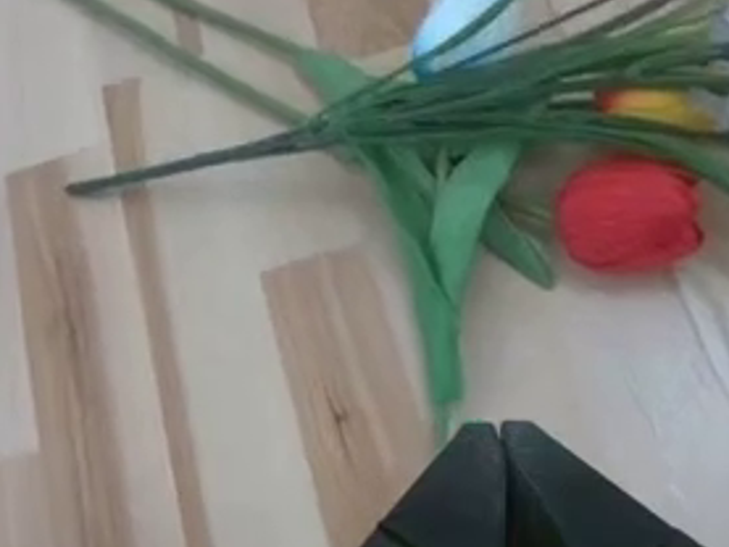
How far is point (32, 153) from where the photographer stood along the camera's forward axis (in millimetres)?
344

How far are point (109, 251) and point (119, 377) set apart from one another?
49mm

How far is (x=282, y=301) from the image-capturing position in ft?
0.99

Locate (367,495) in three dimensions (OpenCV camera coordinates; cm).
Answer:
(0.1, 7.1, 27.1)

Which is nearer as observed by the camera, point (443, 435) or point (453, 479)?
point (453, 479)

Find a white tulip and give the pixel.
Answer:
(464, 14)

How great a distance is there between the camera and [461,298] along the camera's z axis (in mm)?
290

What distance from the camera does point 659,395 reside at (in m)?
0.27

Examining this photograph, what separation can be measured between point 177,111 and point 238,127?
0.03 m

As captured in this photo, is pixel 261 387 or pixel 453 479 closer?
pixel 453 479

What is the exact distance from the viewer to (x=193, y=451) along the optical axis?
0.939 feet

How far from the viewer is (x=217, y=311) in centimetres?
30.4

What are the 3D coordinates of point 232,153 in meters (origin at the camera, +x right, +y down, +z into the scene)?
(-0.047, -0.043, 0.316)

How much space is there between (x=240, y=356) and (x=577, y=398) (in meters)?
0.11

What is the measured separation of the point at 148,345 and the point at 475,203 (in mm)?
124

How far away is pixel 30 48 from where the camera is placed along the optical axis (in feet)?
1.20

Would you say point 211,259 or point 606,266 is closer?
point 606,266

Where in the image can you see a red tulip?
(630, 214)

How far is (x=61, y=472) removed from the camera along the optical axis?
291 millimetres
